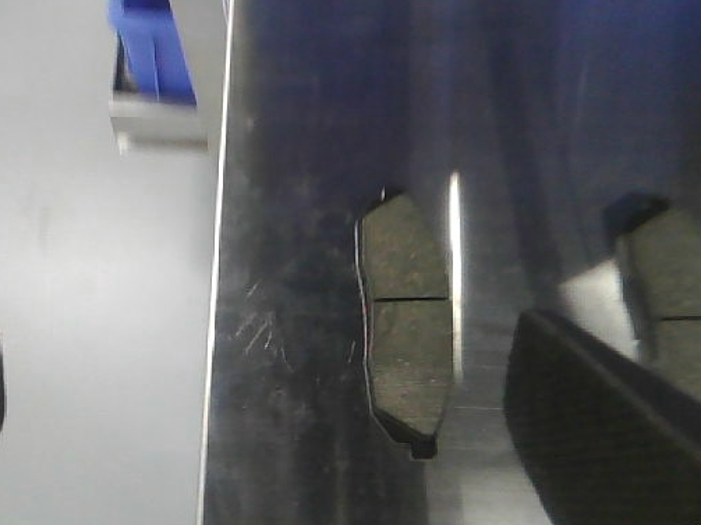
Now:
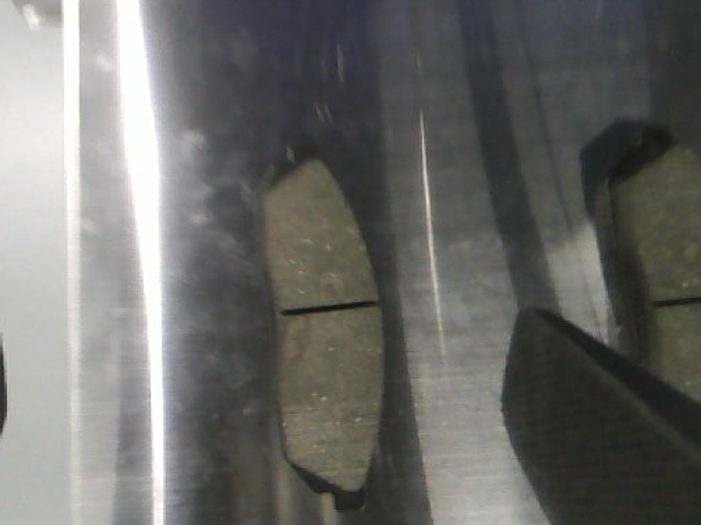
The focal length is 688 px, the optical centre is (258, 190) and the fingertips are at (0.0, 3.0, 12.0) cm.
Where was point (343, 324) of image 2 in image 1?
[422, 311]
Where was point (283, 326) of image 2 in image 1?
[377, 309]
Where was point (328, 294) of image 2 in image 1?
[411, 288]
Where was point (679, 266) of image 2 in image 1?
[678, 292]
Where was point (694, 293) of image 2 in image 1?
[691, 312]
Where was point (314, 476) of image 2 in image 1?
[398, 422]
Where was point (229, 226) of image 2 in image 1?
[334, 241]
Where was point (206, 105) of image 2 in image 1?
[319, 158]
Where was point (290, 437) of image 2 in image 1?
[381, 390]
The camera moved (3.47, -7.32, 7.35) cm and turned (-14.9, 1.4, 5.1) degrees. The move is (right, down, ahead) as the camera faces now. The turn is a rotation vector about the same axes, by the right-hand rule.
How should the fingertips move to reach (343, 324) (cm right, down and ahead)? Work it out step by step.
In image 1: (422, 311)
Lens distortion: small
With the camera's turn undone = (422, 311) rotated by (14.9, -1.4, -5.1) degrees = (405, 117)
Disparity in y = 117 − 324 = -207 px
Pixels from centre = 117 − 190 = -73 px
Depth = (focal length × move down − pixels from centre × move ahead) ÷ disparity = (688 × (-7.32) − (-73) × 7.35) ÷ (-207) = (-5036.16 − (-536.55)) ÷ (-207) = -4499.61 ÷ (-207) = 21.7 cm
Right of the camera = (x − centre x) × depth ÷ focal length = (343 − 258) × 21.7 ÷ 688 = 2.7 cm
Down from the camera = (y − centre y) × depth ÷ focal length = (324 − 190) × 21.7 ÷ 688 = 4.2 cm
Offset = (right, down, depth) − fingertips = (2.7, 4.2, 21.7) − (0.0, 3.0, 12.0) = (2.7, 1.2, 9.7) cm
Would the fingertips close on that exact spot? no
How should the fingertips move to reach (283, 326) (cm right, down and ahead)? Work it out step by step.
In image 1: (377, 309)
Lens distortion: small
With the camera's turn undone = (377, 309) rotated by (14.9, -1.4, -5.1) degrees = (361, 119)
Disparity in y = 119 − 326 = -207 px
Pixels from centre = 119 − 190 = -71 px
Depth = (focal length × move down − pixels from centre × move ahead) ÷ disparity = (688 × (-7.32) − (-71) × 7.35) ÷ (-207) = (-5036.16 − (-521.85)) ÷ (-207) = -4514.31 ÷ (-207) = 21.8 cm
Right of the camera = (x − centre x) × depth ÷ focal length = (283 − 258) × 21.8 ÷ 688 = 0.8 cm
Down from the camera = (y − centre y) × depth ÷ focal length = (326 − 190) × 21.8 ÷ 688 = 4.3 cm
Offset = (right, down, depth) − fingertips = (0.8, 4.3, 21.8) − (0.0, 3.0, 12.0) = (0.8, 1.3, 9.8) cm
Would the fingertips close on that exact spot? no
